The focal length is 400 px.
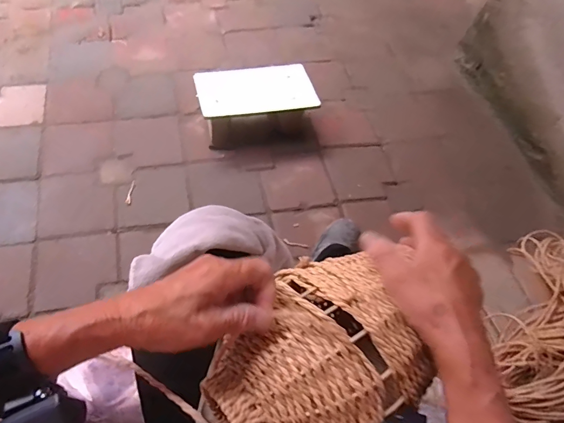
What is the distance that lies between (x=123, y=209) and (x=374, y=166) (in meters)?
0.761

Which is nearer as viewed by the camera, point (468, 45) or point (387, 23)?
point (468, 45)

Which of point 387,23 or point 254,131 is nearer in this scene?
point 254,131

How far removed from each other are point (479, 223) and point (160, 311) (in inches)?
45.32

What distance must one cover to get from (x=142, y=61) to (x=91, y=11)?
355 mm

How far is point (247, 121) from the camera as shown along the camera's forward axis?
3.965 feet

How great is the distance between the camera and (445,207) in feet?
4.090

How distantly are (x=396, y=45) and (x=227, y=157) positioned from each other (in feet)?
2.998

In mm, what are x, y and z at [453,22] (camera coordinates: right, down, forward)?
(689, -769, 1840)

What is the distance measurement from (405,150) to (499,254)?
41.3cm

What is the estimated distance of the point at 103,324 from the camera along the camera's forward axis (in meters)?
0.257

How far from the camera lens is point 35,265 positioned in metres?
0.897

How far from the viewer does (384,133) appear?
1.368 metres

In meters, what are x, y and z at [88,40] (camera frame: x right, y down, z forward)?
(-0.706, -0.612, 1.432)

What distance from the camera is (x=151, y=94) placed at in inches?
52.49

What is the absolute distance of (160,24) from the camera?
1.546 meters

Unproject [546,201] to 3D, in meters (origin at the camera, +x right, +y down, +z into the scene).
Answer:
(0.769, -0.019, 1.287)

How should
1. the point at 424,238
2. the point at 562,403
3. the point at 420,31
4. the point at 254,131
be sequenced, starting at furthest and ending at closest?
the point at 420,31 > the point at 254,131 > the point at 562,403 > the point at 424,238

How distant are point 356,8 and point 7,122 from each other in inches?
55.97

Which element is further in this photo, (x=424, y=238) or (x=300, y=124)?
(x=300, y=124)

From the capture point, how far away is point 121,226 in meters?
0.990

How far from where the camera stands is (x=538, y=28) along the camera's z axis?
1337 mm

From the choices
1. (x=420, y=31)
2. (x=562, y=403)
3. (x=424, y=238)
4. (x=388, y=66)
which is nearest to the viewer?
(x=424, y=238)
